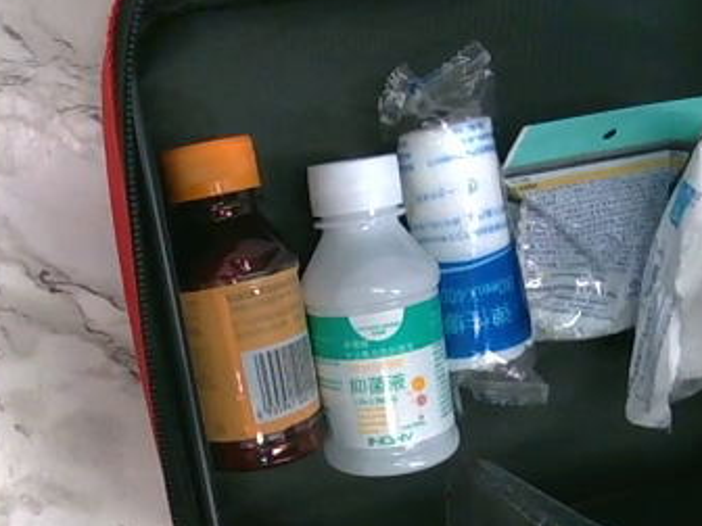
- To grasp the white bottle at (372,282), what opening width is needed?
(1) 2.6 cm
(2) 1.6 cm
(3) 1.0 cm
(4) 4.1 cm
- (4)
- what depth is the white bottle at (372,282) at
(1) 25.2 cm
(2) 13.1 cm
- (1)
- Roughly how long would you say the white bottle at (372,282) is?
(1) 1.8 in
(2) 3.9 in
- (2)
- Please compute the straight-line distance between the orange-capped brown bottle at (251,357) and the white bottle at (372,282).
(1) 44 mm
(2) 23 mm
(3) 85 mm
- (1)
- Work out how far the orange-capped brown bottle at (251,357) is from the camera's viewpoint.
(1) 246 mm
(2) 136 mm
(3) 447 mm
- (1)
